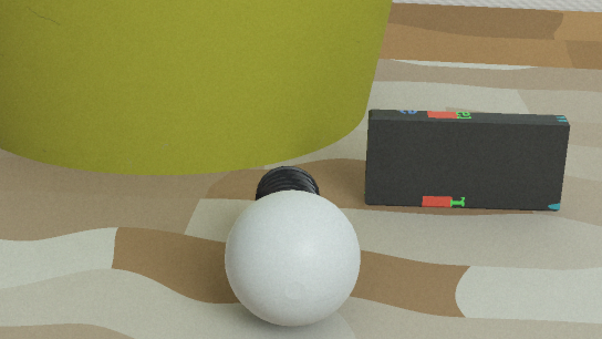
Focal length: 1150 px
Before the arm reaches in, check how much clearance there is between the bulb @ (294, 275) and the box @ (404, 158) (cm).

3.1

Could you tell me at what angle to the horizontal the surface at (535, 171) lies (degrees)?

90

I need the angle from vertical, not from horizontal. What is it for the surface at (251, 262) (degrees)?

18

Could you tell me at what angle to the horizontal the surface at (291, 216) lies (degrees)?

27

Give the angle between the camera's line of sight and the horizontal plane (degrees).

23

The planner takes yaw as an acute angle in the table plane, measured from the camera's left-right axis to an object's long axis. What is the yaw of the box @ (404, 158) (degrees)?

1

